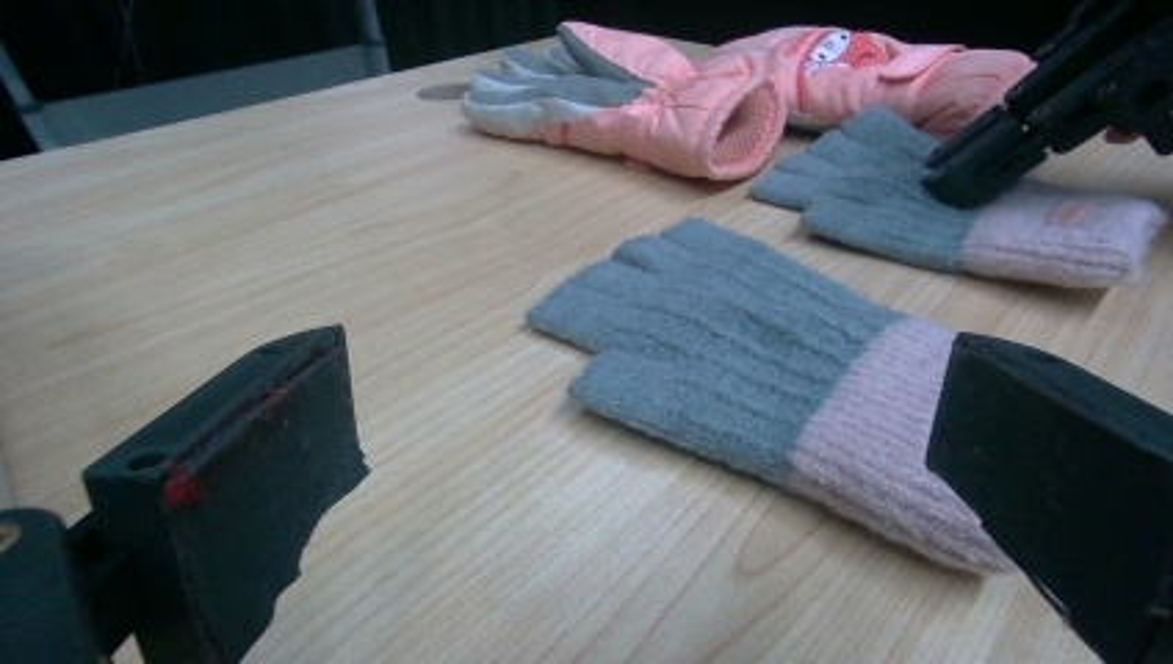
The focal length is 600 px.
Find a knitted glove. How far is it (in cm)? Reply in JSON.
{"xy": [1058, 236], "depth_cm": 22.7}
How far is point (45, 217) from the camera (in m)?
0.301
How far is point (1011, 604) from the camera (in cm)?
13.1
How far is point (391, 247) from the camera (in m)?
0.266
